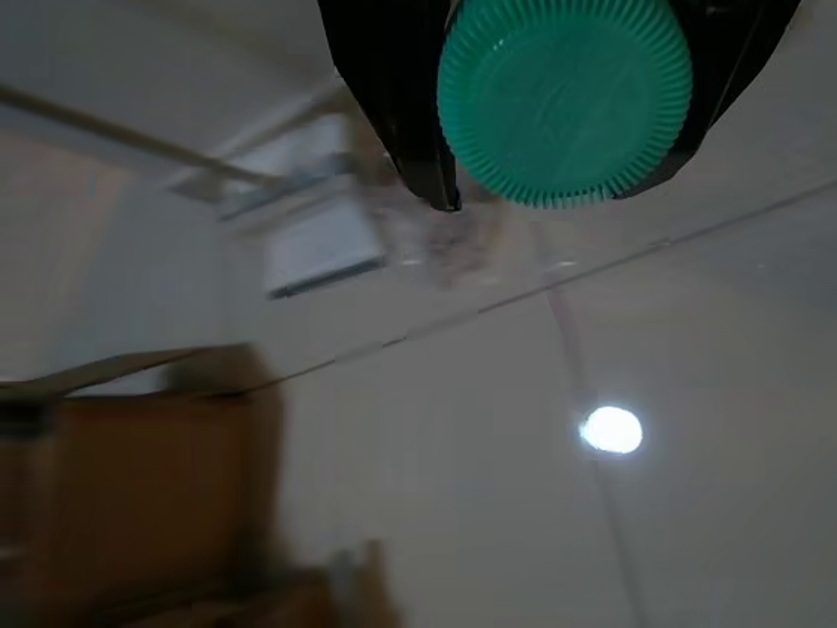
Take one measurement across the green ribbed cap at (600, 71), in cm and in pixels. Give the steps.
Physical size ≈ 2.9 cm
Endpoints: (438, 71), (691, 71)
Apparent size = 691 − 438 = 253 px
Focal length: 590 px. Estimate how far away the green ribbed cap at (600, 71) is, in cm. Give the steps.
Distance from the camera = focal length × physical size ÷ apparent size = 590 × 2.9 ÷ 253 = 6.8 cm
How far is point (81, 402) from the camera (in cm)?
76.6
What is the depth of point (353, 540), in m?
0.800
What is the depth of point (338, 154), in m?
0.794
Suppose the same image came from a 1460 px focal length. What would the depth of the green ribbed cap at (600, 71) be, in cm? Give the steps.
Distance from the camera = focal length × physical size ÷ apparent size = 1460 × 2.9 ÷ 253 = 16.7 cm
